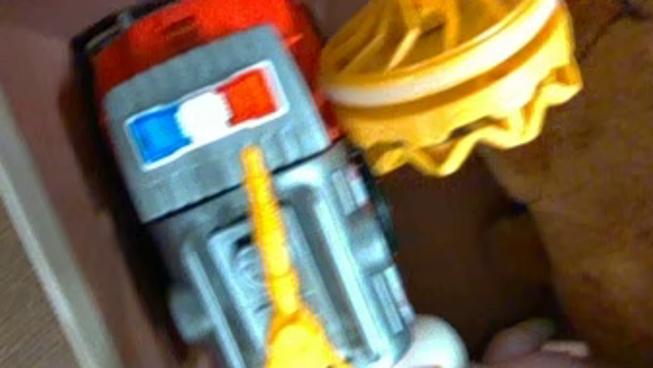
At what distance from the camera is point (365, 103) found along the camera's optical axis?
0.423ft

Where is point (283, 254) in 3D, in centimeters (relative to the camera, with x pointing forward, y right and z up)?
(11.8, -0.8, -1.3)

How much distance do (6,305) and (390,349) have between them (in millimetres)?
134

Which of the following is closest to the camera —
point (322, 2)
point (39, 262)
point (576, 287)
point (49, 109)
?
point (39, 262)

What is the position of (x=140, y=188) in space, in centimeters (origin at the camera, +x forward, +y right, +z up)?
(12.6, -3.8, -0.1)

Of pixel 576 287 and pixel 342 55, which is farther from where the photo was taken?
pixel 576 287

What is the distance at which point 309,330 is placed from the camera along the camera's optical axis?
0.119 meters

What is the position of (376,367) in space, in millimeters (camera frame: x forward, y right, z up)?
(132, 10, -39)

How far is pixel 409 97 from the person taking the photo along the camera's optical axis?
0.125 m

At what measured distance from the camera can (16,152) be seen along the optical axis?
10.5cm

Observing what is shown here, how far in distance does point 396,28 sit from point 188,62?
4.2cm

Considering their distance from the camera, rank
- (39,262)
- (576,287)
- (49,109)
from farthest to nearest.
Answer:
(576,287), (49,109), (39,262)

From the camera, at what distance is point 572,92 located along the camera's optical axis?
0.437 ft

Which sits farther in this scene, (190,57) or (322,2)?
(322,2)

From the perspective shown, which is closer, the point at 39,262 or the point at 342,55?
the point at 39,262

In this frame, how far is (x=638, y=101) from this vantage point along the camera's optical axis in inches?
5.17

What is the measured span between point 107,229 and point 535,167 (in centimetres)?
9.8

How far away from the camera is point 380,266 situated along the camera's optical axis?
13.7 centimetres

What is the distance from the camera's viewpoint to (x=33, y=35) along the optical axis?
0.443ft

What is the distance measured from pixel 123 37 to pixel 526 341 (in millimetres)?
139

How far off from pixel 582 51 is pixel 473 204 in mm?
69

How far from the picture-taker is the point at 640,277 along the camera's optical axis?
14.3cm

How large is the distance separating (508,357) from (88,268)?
0.408 ft
